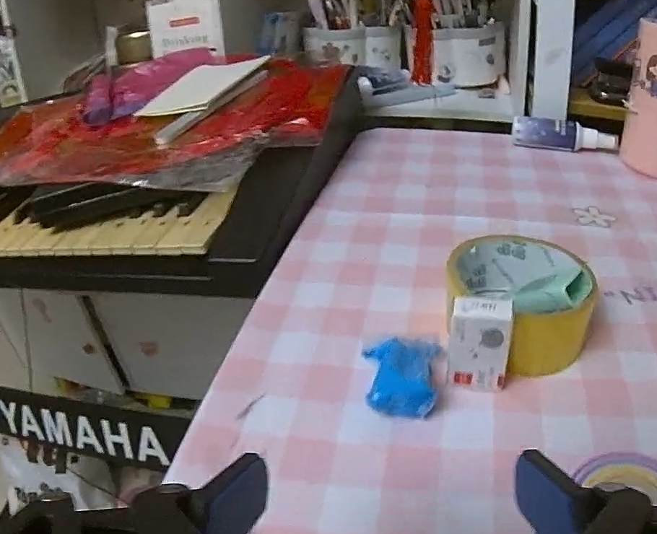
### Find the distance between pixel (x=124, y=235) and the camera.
17.4 inches.

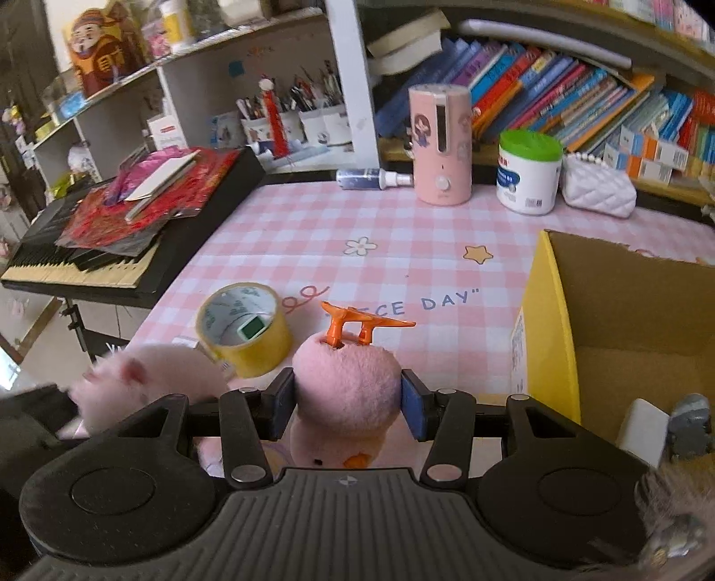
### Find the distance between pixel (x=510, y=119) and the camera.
18.0 inches.

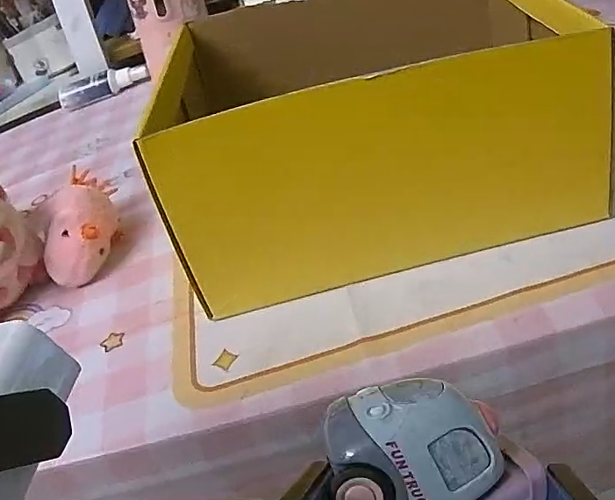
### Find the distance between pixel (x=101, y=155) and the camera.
24.6 inches.

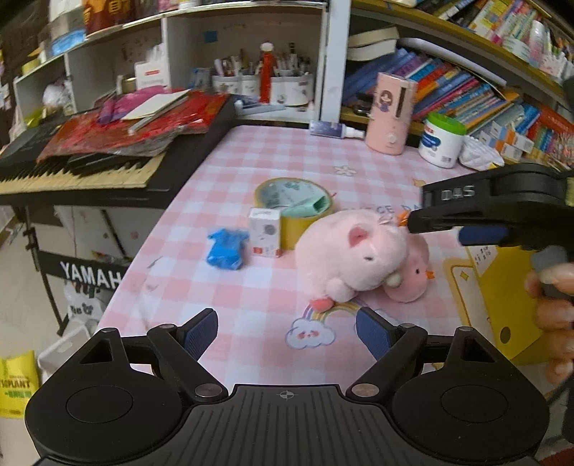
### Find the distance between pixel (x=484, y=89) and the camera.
18.5 inches.

